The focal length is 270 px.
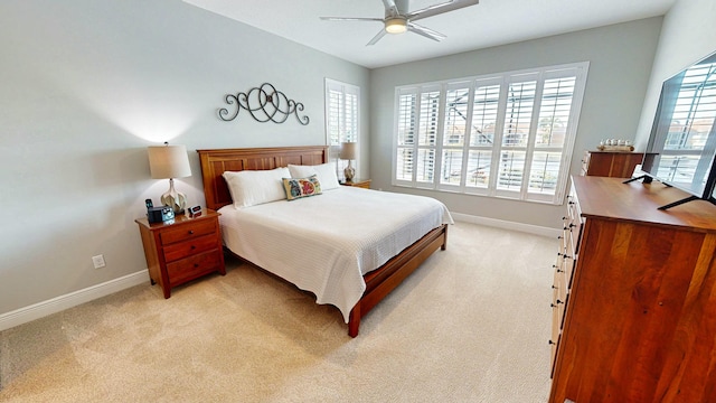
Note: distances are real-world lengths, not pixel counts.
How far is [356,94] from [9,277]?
459 centimetres

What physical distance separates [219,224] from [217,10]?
88.2 inches

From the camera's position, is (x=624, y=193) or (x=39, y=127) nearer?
(x=624, y=193)

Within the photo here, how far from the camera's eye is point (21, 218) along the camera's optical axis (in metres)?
2.02

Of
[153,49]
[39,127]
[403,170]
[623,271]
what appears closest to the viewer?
[623,271]

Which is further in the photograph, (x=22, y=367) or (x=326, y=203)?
(x=326, y=203)

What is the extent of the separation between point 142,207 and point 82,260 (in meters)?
0.61

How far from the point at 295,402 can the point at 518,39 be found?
457 centimetres

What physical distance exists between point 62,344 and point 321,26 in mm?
3687

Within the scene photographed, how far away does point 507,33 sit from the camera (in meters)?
3.31

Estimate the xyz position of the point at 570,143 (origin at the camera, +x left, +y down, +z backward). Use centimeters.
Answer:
(-277, -75, -350)

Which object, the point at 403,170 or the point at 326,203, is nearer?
the point at 326,203

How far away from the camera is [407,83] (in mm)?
4668

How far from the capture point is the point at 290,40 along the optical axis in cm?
362

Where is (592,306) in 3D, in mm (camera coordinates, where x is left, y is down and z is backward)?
(-1049, 468, -1199)

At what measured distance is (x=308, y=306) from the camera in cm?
227

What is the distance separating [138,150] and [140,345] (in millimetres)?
1689

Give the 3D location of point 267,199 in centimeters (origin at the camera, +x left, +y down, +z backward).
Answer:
(103, -2, -305)

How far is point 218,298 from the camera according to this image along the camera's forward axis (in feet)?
7.84

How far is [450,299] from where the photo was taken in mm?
2379

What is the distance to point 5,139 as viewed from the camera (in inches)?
74.7

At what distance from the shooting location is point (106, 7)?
220 cm

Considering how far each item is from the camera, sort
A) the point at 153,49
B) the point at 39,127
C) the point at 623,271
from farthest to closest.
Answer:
the point at 153,49, the point at 39,127, the point at 623,271
